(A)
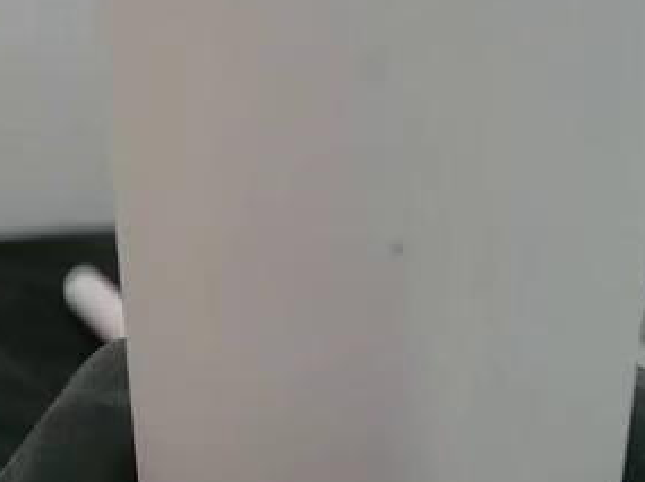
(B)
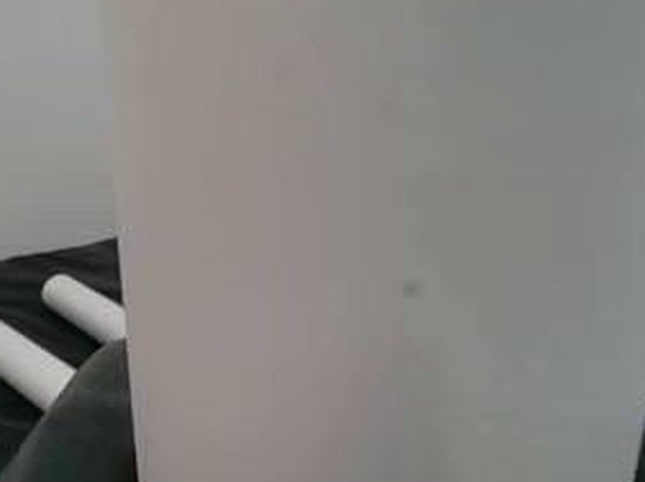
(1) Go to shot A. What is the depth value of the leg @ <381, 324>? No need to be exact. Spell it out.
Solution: five centimetres
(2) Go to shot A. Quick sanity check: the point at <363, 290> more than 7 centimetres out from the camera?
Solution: nope
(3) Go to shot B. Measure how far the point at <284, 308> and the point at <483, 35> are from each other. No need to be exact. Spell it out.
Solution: two centimetres
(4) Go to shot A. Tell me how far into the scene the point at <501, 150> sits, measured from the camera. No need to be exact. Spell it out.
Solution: five centimetres
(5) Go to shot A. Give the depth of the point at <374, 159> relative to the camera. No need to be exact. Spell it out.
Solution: five centimetres
